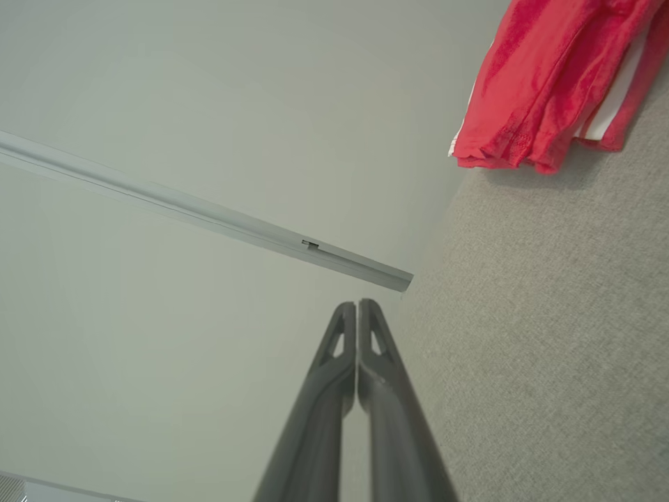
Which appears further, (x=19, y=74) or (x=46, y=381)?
(x=46, y=381)

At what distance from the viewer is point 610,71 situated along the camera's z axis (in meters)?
0.181

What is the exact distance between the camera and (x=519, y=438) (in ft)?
0.580

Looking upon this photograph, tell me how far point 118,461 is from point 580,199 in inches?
49.47

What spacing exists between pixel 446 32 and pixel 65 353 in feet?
3.588

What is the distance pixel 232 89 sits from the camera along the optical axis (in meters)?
0.650

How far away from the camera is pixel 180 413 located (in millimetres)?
902

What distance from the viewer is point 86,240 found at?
75.7cm

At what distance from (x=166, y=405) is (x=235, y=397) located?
0.614ft

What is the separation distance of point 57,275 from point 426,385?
0.862m

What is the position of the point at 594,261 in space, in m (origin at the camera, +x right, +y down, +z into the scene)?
(0.142, 0.005, 0.178)

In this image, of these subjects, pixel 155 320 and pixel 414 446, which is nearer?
pixel 414 446

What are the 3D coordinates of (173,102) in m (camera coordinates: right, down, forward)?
(-0.295, -0.271, 0.659)

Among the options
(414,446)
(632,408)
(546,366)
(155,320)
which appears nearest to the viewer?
(414,446)

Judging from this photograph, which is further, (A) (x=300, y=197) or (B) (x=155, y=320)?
(B) (x=155, y=320)

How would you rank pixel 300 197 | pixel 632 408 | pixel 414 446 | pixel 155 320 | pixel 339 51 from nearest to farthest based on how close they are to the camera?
pixel 414 446, pixel 632 408, pixel 339 51, pixel 300 197, pixel 155 320

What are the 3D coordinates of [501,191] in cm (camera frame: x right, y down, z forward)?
(14.9, -5.3, 30.3)

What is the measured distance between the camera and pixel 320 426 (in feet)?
0.212

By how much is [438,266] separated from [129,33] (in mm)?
661

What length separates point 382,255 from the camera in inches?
29.67

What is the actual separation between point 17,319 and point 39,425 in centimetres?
33.6

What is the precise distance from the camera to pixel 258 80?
64.4cm

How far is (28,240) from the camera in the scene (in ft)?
2.488
